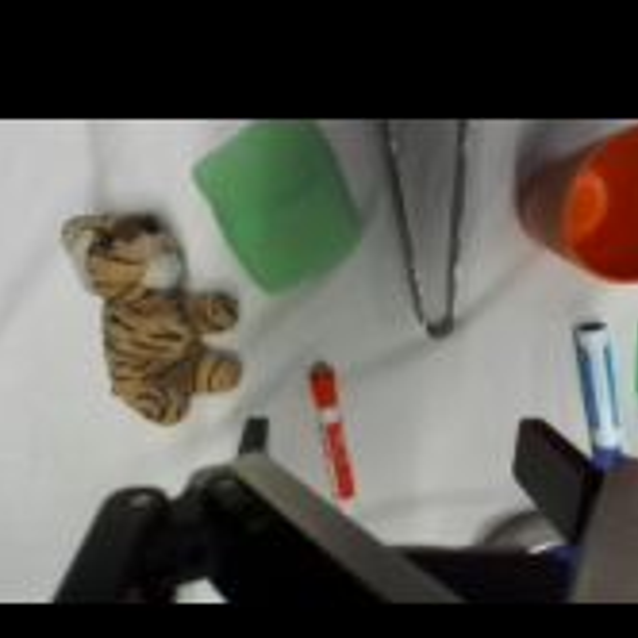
Between the small tiger toy at (147,317) and the red pen at (332,432), the one that comes first in depth is the small tiger toy.
The z-distance from the camera to the orange cup at (628,201) is 310 mm.
From where the picture was taken, the blue pen at (597,390) is about 345 mm away.
The photo places the green cube at (278,201) at a depth of 316 mm.
Seen from the camera, the spot at (86,486) lies at a depth of 366 mm.
Between the spot at (67,232) and the spot at (17,455), the more distant from the lens is the spot at (17,455).
The depth of the spot at (294,347) is 347 mm.
